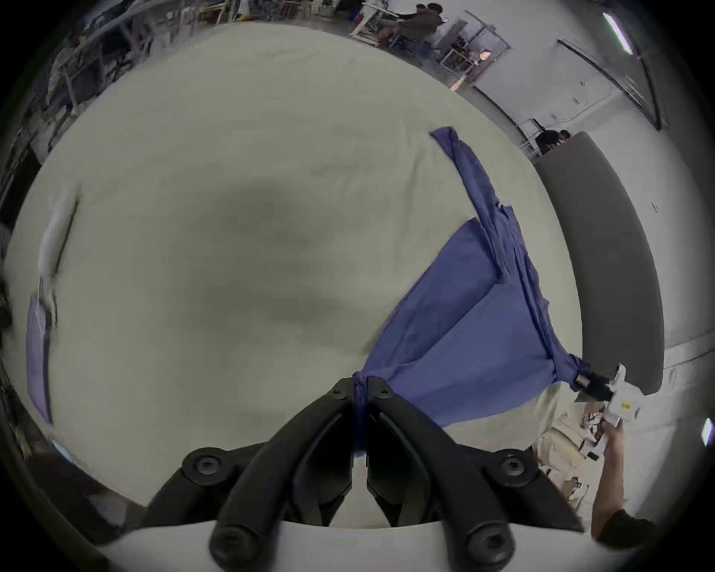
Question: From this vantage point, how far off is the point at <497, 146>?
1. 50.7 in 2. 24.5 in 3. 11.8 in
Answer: 2

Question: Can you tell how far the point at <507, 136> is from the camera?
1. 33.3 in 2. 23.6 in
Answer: 1

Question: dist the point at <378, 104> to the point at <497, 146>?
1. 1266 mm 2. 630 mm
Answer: 2

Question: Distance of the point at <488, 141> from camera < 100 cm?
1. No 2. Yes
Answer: 2

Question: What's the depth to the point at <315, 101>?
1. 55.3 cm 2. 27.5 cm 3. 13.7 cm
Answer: 2

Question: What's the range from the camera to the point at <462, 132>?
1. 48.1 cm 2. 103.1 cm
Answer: 1

